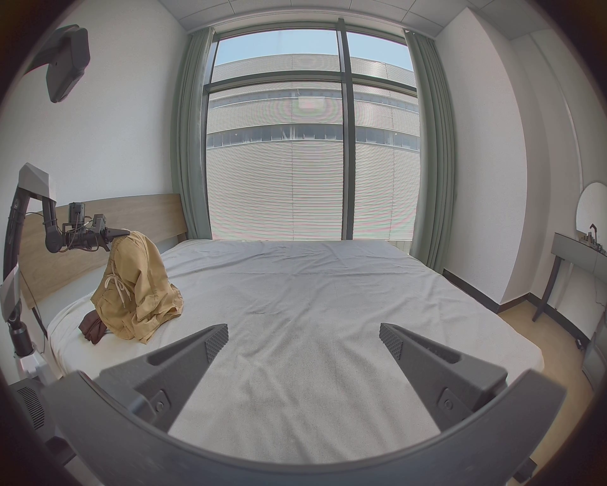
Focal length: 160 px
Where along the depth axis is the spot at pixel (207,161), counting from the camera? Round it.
~1.42m.

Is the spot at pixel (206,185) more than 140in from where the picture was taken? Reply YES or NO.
NO.

